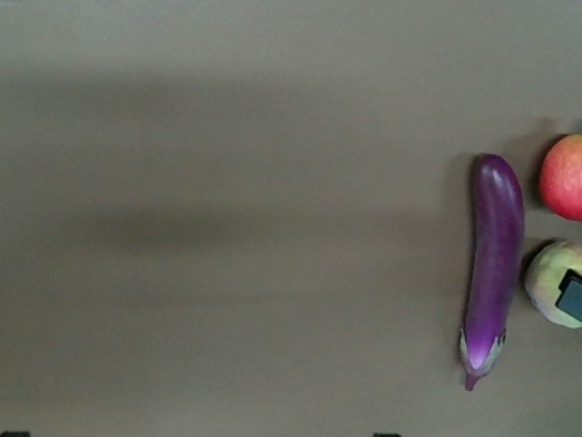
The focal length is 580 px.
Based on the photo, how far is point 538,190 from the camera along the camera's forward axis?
0.553m

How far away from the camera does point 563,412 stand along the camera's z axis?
665 millimetres

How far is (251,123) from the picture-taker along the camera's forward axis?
1.509 ft

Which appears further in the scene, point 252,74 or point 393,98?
point 393,98

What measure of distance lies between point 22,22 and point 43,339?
0.849 ft

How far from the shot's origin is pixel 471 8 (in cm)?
47.4

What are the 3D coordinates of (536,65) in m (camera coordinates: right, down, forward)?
(0.207, -0.129, 0.507)

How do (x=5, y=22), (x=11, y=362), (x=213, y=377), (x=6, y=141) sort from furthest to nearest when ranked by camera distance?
(x=213, y=377)
(x=11, y=362)
(x=6, y=141)
(x=5, y=22)

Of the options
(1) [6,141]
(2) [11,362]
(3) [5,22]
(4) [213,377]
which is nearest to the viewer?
(3) [5,22]

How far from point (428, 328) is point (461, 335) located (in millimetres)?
37

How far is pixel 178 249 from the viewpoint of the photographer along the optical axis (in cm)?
48.1

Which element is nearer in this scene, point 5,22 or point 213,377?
point 5,22

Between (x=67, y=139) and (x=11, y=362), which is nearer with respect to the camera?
(x=67, y=139)

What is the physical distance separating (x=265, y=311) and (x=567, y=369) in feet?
1.157

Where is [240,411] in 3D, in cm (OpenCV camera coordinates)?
(-5.0, 18.8, 55.3)

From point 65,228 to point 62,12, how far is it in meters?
0.165

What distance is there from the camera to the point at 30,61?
15.81 inches

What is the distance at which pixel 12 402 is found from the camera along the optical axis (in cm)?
48.9

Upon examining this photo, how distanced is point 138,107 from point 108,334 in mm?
200

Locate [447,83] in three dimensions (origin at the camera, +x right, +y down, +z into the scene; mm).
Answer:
(129, -112, 492)

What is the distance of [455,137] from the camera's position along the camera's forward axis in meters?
0.511

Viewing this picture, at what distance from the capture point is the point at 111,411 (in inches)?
20.37
